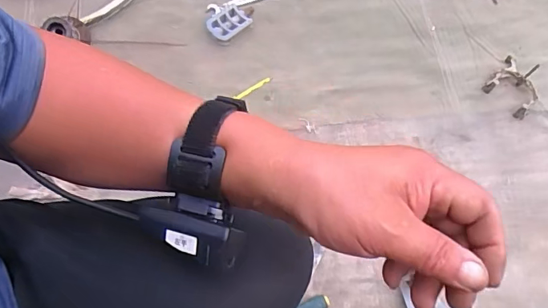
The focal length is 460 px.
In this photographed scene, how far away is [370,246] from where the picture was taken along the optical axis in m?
0.255

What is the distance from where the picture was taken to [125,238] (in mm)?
368

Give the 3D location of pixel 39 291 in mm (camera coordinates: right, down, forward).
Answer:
(-175, 103, 337)

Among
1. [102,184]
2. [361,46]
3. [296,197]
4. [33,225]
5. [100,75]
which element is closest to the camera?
[296,197]

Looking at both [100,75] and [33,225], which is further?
[33,225]

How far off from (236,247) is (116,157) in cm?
10.0

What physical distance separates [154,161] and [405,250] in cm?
16.2

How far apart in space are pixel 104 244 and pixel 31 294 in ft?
0.199

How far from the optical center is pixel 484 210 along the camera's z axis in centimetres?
26.1

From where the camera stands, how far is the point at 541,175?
3.047 ft

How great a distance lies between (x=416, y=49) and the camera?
3.345 ft

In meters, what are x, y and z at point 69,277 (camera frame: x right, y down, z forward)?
(-0.156, 0.094, 0.344)

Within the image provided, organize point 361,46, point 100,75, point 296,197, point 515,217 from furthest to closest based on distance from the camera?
point 361,46, point 515,217, point 100,75, point 296,197

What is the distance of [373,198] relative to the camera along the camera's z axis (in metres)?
0.253

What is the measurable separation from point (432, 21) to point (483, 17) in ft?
0.391

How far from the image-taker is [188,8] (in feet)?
3.280

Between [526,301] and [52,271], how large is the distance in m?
0.844

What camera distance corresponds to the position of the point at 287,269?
37.6 centimetres

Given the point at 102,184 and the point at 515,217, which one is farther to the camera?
the point at 515,217

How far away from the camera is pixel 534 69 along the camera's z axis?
0.961 metres

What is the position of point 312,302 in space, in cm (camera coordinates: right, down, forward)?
(6.6, 25.9, 80.6)

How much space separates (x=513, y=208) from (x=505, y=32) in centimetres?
41.0

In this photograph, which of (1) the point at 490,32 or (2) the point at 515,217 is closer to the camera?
(2) the point at 515,217
